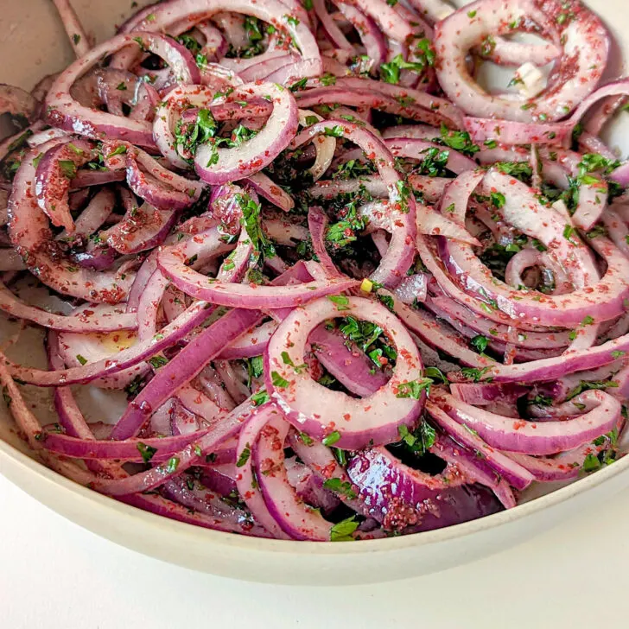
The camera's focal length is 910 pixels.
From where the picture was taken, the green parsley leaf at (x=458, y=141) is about 33.0 cm away.
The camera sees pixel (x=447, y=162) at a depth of 32.5 cm.
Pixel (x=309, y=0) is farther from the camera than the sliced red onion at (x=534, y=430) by 7.7 cm.
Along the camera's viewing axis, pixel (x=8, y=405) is 28.1 cm out.
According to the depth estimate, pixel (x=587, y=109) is 33.1 cm from the camera.
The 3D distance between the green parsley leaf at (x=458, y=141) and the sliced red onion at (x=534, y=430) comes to 11.4 cm.
